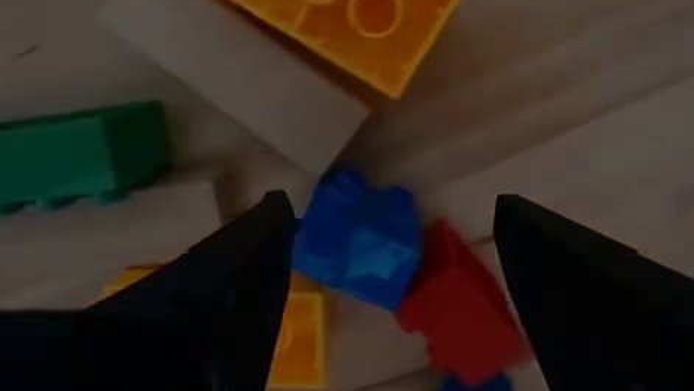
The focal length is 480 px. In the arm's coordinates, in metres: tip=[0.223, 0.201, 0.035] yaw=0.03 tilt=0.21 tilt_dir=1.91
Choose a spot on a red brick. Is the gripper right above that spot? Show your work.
Red brick: at (463, 306)
Where the gripper would land: (398, 180)
Gap right in the picture ≈ 0.017 m
Gap up in the picture ≈ -0.027 m
Picture right, in the arm's axes = (cos(yaw), sin(yaw)) = (cos(0.03), sin(0.03)) = (1.000, 0.030)
Picture up, in the arm's axes = (-sin(yaw), cos(yaw)) = (-0.030, 1.000)
Move = gap right · picture right + gap up · picture up = 0.017 · (1.000, 0.030) + (-0.027) · (-0.030, 1.000) = (0.018, -0.026) m
Target = tip + move = (0.223, 0.201) + (0.018, -0.026) = (0.241, 0.175) m
Length of the move = √(0.018² + (-0.026)²) = 0.032 m
Lined up (within 0.02 m)? 0.032 ≥ 0.02, so no
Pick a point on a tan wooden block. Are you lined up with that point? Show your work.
Tan wooden block: at (236, 56)
Where the gripper would land: (398, 180)
Gap right in the picture ≈ -0.043 m
Gap up in the picture ≈ 0.036 m
Picture right, in the arm's axes = (cos(yaw), sin(yaw)) = (cos(0.03), sin(0.03)) = (1.000, 0.030)
Picture up, in the arm's axes = (-sin(yaw), cos(yaw)) = (-0.030, 1.000)
Move = gap right · picture right + gap up · picture up = -0.043 · (1.000, 0.030) + 0.036 · (-0.030, 1.000) = (-0.044, 0.035) m
Target = tip + move = (0.223, 0.201) + (-0.044, 0.035) = (0.179, 0.236) m
Length of the move = √((-0.044)² + 0.035²) = 0.056 m
Lined up (within 0.02 m)? 0.056 ≥ 0.02, so no
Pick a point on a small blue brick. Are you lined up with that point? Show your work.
Small blue brick: at (357, 239)
Where the gripper would land: (398, 180)
Gap right in the picture ≈ -0.010 m
Gap up in the picture ≈ -0.009 m
Picture right, in the arm's axes = (cos(yaw), sin(yaw)) = (cos(0.03), sin(0.03)) = (1.000, 0.030)
Picture up, in the arm's axes = (-sin(yaw), cos(yaw)) = (-0.030, 1.000)
Move = gap right · picture right + gap up · picture up = -0.010 · (1.000, 0.030) + (-0.009) · (-0.030, 1.000) = (-0.010, -0.009) m
Target = tip + move = (0.223, 0.201) + (-0.010, -0.009) = (0.213, 0.192) m
Length of the move = √((-0.010)² + (-0.009)²) = 0.013 m
Lined up (within 0.02 m)? 0.013 < 0.02, so yes
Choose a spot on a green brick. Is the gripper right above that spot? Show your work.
Green brick: at (22, 160)
Where the gripper would land: (398, 180)
Gap right in the picture ≈ -0.097 m
Gap up in the picture ≈ 0.011 m
Picture right, in the arm's axes = (cos(yaw), sin(yaw)) = (cos(0.03), sin(0.03)) = (1.000, 0.030)
Picture up, in the arm's axes = (-sin(yaw), cos(yaw)) = (-0.030, 1.000)
Move = gap right · picture right + gap up · picture up = -0.097 · (1.000, 0.030) + 0.011 · (-0.030, 1.000) = (-0.097, 0.008) m
Target = tip + move = (0.223, 0.201) + (-0.097, 0.008) = (0.126, 0.209) m
Length of the move = √((-0.097)² + 0.008²) = 0.097 m
Lined up (within 0.02 m)? 0.097 ≥ 0.02, so no
